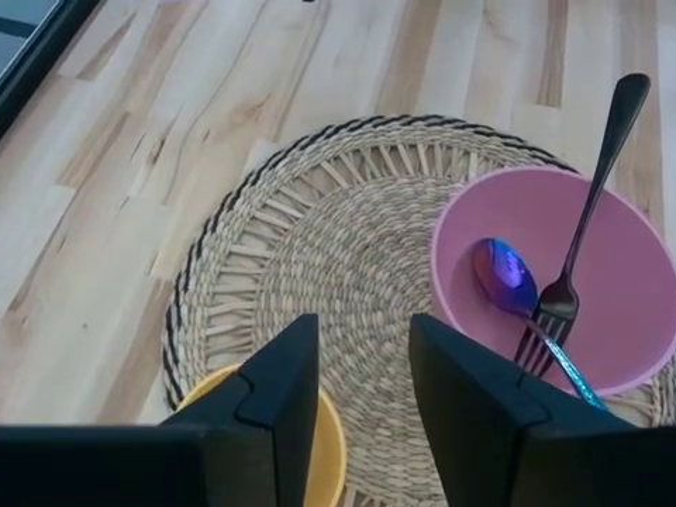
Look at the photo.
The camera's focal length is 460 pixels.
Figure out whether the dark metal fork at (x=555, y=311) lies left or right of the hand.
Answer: Right.
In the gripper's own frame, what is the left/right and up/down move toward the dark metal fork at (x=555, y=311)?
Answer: 14.1 cm to the right and 8.0 cm down.
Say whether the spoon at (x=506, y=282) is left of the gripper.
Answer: No.
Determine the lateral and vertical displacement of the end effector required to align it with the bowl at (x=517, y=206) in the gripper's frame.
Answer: 12.7 cm to the right and 2.1 cm down.
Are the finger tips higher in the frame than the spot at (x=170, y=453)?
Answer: Yes.
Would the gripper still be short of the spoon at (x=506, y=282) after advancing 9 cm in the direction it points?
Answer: Yes.
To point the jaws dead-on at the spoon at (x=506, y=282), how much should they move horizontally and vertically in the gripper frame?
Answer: 11.2 cm to the right and 6.5 cm down.
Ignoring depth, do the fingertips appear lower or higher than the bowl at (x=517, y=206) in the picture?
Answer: Lower.
